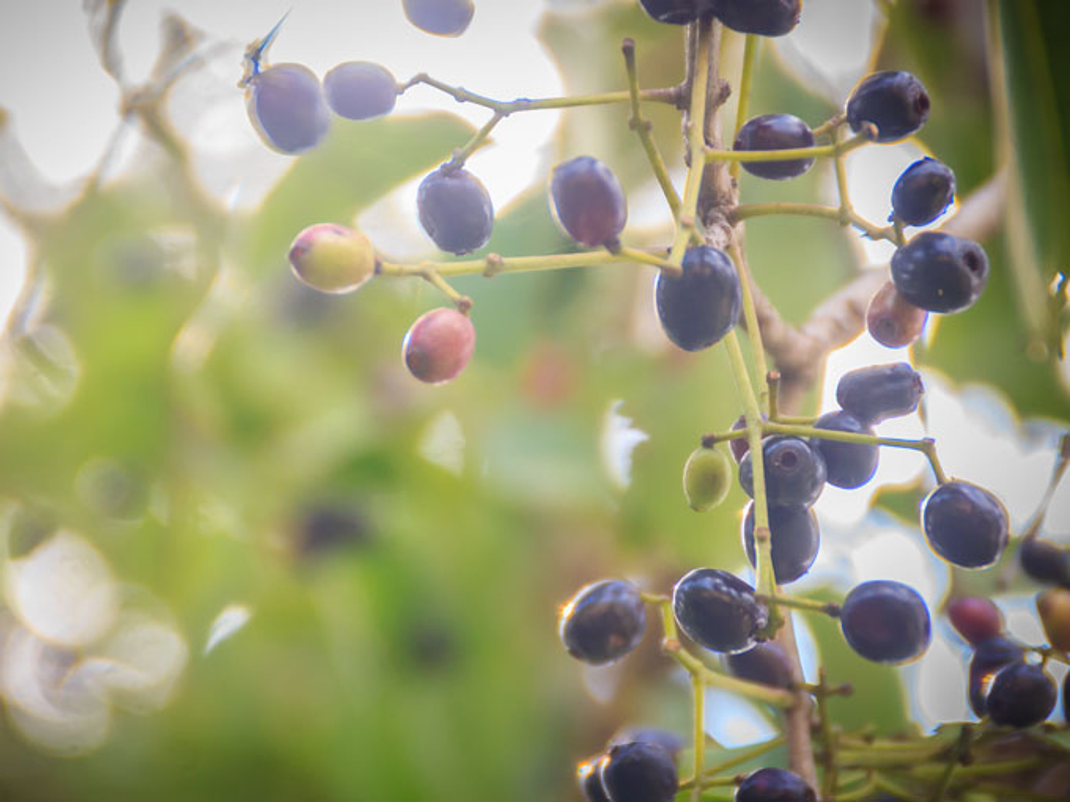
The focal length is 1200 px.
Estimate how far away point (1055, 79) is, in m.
0.195
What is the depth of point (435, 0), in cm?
19.3
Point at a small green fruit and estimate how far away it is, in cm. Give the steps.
Position in the image: (332, 258)
Edges: (290, 250), (373, 264)
Size in pixels = √((373 - 290)² + (264 - 250)²) = 84 px
True size ≈ 1.2 cm
Distance = focal length · true size / size in pixels = 1200 · 1.2 / 84 = 17.1 cm
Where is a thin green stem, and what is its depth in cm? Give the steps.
Position in the image: (645, 131)
Edges: (625, 40), (674, 216)
Size in pixels = √((674 - 625)² + (216 - 40)²) = 183 px
True size ≈ 2.6 cm
Distance = focal length · true size / size in pixels = 1200 · 2.6 / 183 = 17.0 cm
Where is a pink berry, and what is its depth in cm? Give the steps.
Position in the image: (439, 345)
Edges: (416, 376), (463, 315)
Size in pixels = √((463 - 416)² + (376 - 315)²) = 77 px
True size ≈ 1.2 cm
Distance = focal length · true size / size in pixels = 1200 · 1.2 / 77 = 18.7 cm
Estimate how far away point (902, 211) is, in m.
0.185
